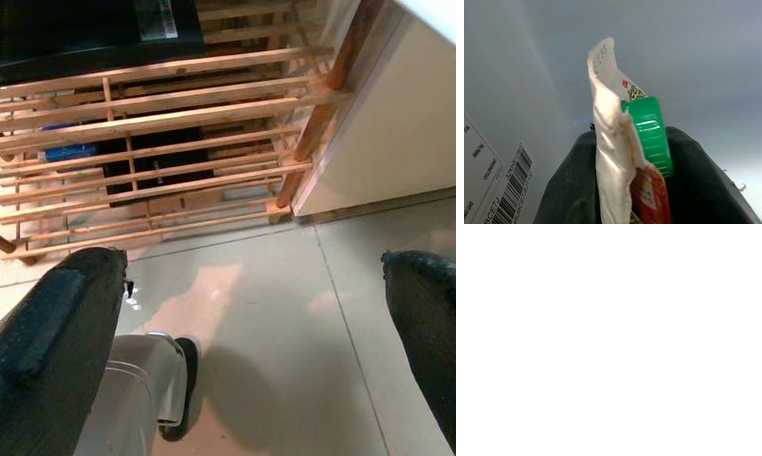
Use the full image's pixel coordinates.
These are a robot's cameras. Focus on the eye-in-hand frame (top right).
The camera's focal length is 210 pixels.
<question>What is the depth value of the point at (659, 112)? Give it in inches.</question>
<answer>Looks like 2.7 in.</answer>
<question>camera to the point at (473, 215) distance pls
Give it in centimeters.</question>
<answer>7.1 cm, roughly.</answer>
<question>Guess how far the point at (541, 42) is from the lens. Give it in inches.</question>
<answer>About 5.3 in.</answer>
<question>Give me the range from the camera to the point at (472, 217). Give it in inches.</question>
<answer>Maybe 2.8 in.</answer>
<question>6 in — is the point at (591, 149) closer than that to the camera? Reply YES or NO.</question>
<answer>YES.</answer>
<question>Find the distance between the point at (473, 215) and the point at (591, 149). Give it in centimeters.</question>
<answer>About 4.8 cm.</answer>
